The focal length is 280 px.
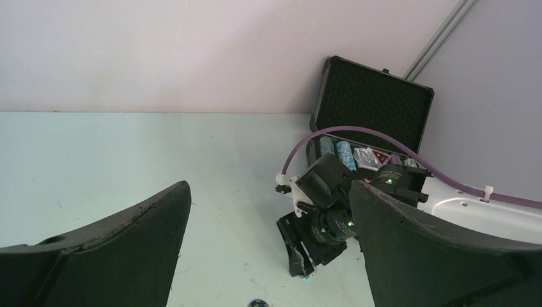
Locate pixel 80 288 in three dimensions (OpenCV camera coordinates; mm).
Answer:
(-46, 32, 64)

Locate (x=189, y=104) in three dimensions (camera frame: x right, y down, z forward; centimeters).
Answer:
(-21.1, -12.7, 69.8)

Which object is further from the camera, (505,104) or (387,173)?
(505,104)

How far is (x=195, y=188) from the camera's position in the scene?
567 mm

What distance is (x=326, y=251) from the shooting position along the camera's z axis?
0.446 metres

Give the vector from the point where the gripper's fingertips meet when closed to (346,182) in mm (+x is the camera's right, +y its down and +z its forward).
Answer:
(103, 21, 225)

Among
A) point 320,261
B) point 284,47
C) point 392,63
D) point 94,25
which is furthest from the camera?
point 392,63

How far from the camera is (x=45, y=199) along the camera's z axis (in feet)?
1.518

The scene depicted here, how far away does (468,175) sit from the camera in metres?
0.757

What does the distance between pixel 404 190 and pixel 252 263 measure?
0.309m

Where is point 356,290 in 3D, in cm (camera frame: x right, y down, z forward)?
(16.4, 26.5, 53.1)

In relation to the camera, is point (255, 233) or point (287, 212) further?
point (287, 212)

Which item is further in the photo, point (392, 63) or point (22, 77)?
point (392, 63)

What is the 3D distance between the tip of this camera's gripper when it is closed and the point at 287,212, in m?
0.467

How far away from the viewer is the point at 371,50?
2.520 ft

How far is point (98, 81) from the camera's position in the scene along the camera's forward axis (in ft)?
1.881

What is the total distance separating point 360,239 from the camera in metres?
0.132

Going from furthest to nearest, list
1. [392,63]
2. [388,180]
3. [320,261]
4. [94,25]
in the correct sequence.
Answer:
[392,63] → [94,25] → [320,261] → [388,180]

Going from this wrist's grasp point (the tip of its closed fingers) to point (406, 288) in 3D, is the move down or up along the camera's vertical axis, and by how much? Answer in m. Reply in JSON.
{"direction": "down", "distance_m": 0.026}

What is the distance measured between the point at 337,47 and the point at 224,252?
1.877 ft

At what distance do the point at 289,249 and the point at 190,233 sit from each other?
0.606ft

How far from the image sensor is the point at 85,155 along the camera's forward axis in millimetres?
539

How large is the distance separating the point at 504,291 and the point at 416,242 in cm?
2.7

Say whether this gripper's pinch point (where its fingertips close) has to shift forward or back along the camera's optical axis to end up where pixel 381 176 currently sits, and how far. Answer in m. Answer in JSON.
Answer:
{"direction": "forward", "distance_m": 0.195}

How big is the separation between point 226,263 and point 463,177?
69.4 cm

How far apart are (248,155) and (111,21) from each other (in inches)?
15.11

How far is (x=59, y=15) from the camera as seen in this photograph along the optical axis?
1.533 feet
